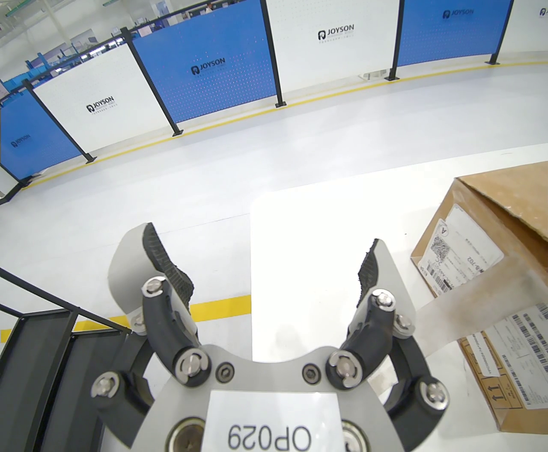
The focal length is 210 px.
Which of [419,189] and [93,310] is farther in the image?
[93,310]

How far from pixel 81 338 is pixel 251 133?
7.417 ft

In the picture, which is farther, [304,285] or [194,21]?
[194,21]

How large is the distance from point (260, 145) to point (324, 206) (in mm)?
1831

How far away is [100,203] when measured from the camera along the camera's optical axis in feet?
6.594

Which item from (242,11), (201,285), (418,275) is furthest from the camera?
(242,11)

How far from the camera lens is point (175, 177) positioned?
6.609ft

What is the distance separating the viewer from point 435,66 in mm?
2460

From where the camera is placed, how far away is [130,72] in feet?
7.138

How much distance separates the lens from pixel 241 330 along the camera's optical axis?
1.017 metres

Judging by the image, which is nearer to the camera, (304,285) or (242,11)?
(304,285)

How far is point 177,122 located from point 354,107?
86.01 inches

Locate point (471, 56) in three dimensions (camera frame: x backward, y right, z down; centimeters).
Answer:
(-223.3, 258.7, -221.8)

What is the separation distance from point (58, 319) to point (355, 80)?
3.546 metres

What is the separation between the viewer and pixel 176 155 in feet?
7.638

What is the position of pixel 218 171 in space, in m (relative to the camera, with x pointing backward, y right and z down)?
(-1.919, -0.450, -0.561)

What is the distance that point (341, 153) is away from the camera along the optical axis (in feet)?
5.655

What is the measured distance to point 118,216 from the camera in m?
1.794

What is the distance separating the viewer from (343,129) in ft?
6.411

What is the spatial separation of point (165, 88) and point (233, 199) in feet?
6.104

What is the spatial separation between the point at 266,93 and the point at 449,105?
1978 millimetres

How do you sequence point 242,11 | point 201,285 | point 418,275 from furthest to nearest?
point 242,11
point 201,285
point 418,275

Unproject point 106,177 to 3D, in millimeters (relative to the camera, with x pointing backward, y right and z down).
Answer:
(-2362, -1912, -647)
